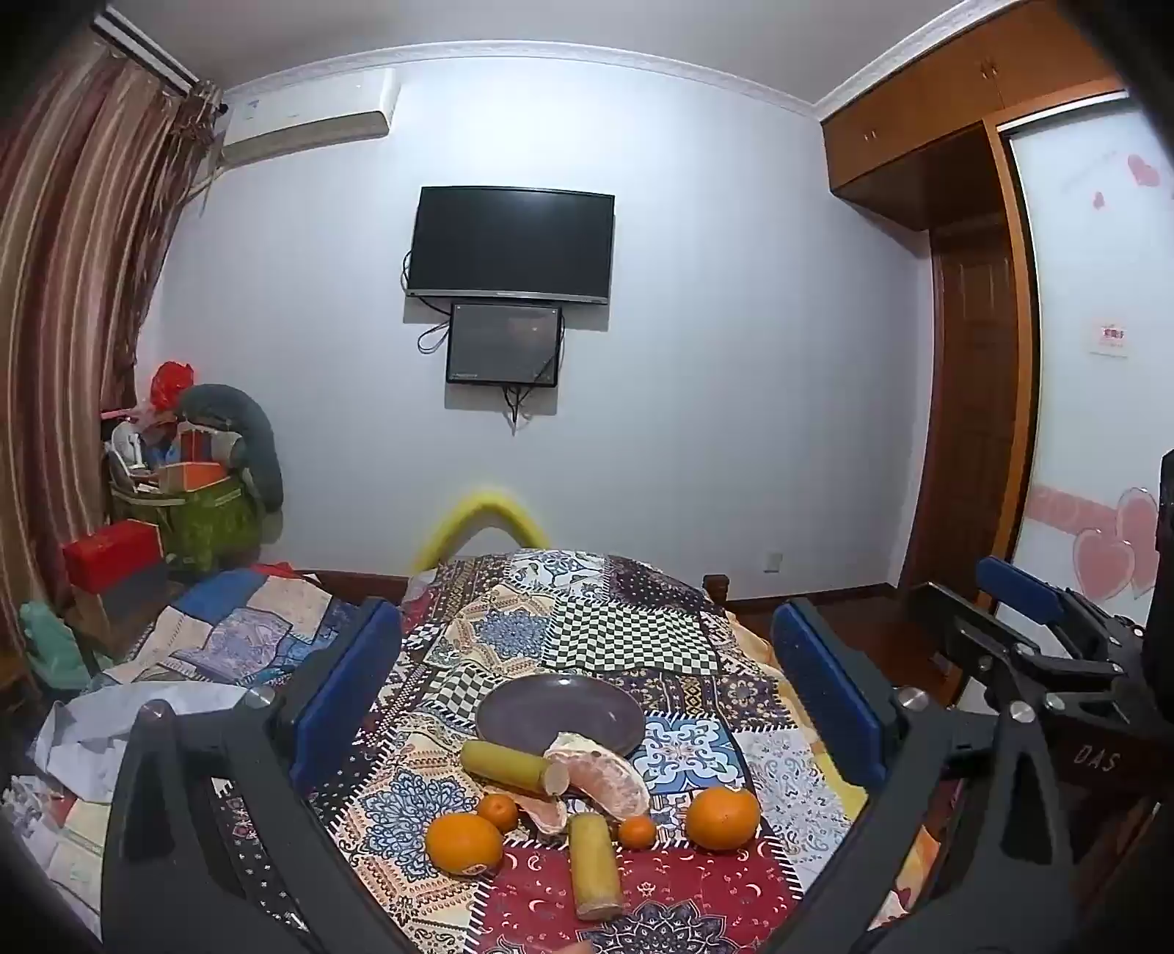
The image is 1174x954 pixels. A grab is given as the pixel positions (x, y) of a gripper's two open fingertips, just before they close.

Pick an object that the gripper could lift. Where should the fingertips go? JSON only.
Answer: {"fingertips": [[613, 812], [662, 856]]}

